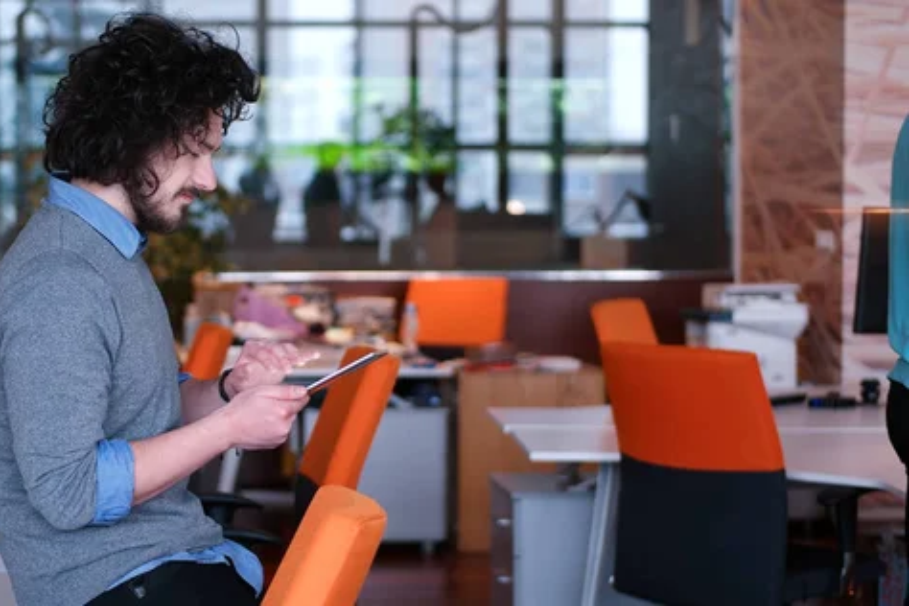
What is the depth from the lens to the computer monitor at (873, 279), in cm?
432.4
